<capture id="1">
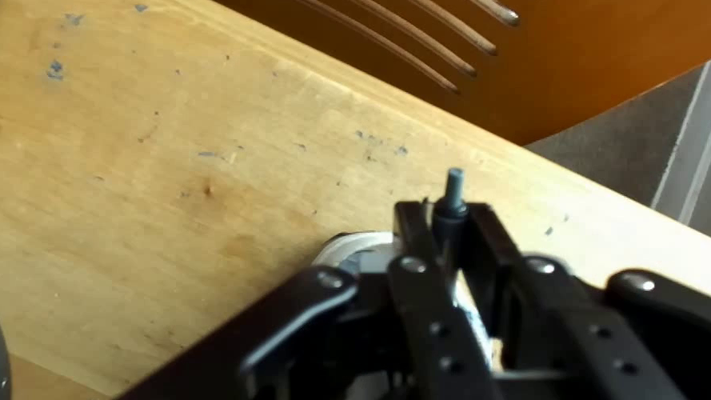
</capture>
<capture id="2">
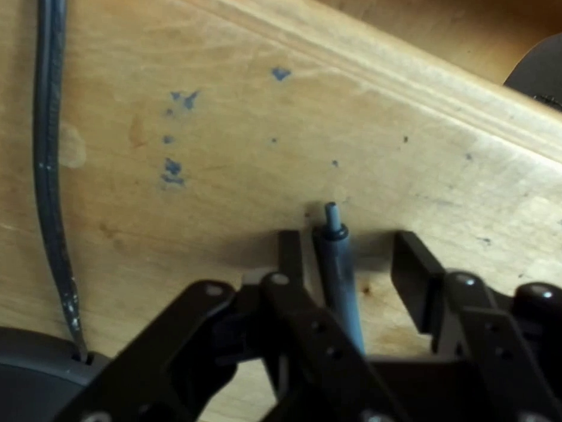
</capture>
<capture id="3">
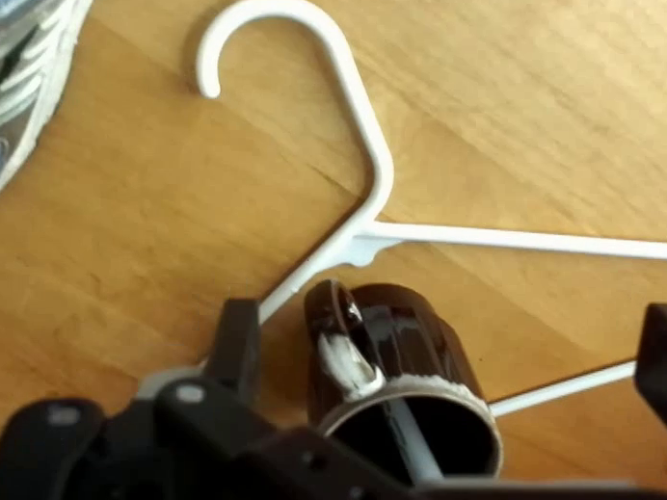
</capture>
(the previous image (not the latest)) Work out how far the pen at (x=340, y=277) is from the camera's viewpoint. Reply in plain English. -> Along the camera's viewing axis, the pen at (x=340, y=277) is 0.167 meters out.
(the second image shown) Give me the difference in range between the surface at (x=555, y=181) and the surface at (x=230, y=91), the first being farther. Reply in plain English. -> The difference in camera distance, the surface at (x=555, y=181) minus the surface at (x=230, y=91), is 0.024 meters.
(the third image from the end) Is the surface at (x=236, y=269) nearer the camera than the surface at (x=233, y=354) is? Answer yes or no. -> No.
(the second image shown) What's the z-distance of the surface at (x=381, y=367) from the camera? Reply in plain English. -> The surface at (x=381, y=367) appears at a camera distance of 0.094 meters.
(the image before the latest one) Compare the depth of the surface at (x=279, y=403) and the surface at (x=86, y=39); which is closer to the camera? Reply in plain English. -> Comparing the surface at (x=279, y=403) with the surface at (x=86, y=39), the nearer to the camera is the surface at (x=279, y=403).
